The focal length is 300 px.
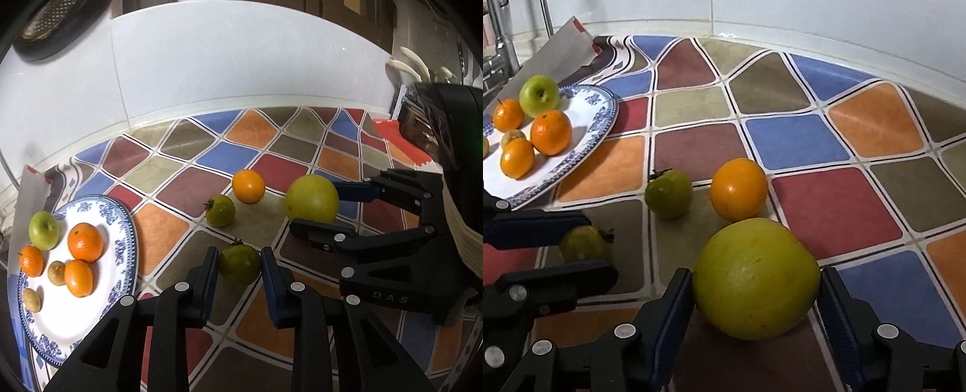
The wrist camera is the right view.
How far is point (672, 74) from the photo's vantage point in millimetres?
326

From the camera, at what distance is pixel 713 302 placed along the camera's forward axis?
10.0 cm

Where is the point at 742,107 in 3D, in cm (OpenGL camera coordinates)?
(1.5, 8.1, -26.4)

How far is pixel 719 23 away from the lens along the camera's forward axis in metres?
0.295

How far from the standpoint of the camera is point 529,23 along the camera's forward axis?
50.0 cm

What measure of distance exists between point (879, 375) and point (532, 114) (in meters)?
0.357

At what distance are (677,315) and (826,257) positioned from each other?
93 millimetres

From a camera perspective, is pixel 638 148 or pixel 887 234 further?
pixel 638 148

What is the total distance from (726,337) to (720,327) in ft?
0.094

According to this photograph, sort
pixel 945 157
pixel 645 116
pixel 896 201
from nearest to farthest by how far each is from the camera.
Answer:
pixel 896 201 < pixel 945 157 < pixel 645 116

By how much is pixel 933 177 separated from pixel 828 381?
17.4cm

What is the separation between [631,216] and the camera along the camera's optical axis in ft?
0.596

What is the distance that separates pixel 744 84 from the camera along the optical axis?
0.283 meters

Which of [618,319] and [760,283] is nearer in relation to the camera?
[760,283]

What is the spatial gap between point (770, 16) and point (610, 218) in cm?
24.2

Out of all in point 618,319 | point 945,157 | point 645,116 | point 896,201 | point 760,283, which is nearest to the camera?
point 760,283

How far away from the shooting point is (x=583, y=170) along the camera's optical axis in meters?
0.216

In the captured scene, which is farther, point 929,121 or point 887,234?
point 929,121

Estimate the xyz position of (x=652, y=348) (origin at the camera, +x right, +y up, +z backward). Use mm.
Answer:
(-21, -42, -74)

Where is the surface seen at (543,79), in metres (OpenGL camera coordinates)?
(-0.203, 0.126, -0.265)

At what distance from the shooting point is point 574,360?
6.9 cm

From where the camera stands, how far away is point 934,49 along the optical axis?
0.187m

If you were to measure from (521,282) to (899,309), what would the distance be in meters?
0.171
